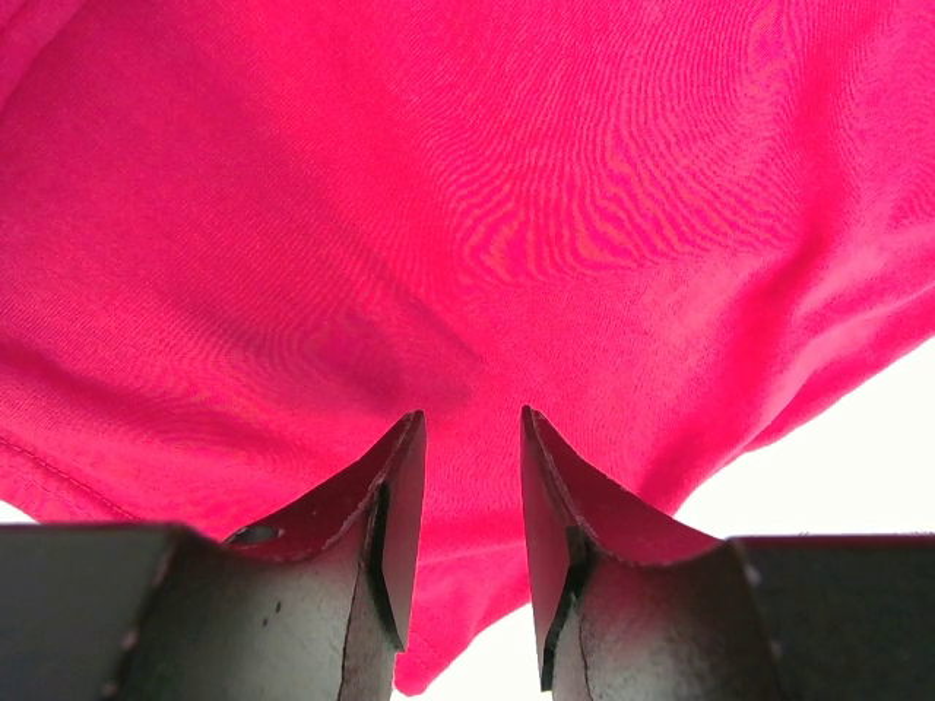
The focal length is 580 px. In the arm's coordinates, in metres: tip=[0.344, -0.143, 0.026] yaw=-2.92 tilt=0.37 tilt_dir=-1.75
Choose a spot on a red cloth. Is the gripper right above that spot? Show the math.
Red cloth: pixel (297, 225)
Spot straight below the gripper: (463, 396)
Gap right in the picture ≈ -0.036 m
Gap up in the picture ≈ 0.052 m
Picture right, in the arm's axes = (cos(yaw), sin(yaw)) = (cos(-2.92), sin(-2.92)) = (-0.976, -0.220)
Picture up, in the arm's axes = (-sin(yaw), cos(yaw)) = (0.220, -0.976)
Move = gap right × picture right + gap up × picture up = -0.036 × (-0.976, -0.220) + 0.052 × (0.220, -0.976) = (0.047, -0.043) m
Target = tip + move = (0.344, -0.143) + (0.047, -0.043) = (0.391, -0.186) m
Distance to move = √(0.047² + (-0.043)²) = 0.064 m
Lined up (within 0.02 m)? 0.064 ≥ 0.02, so no
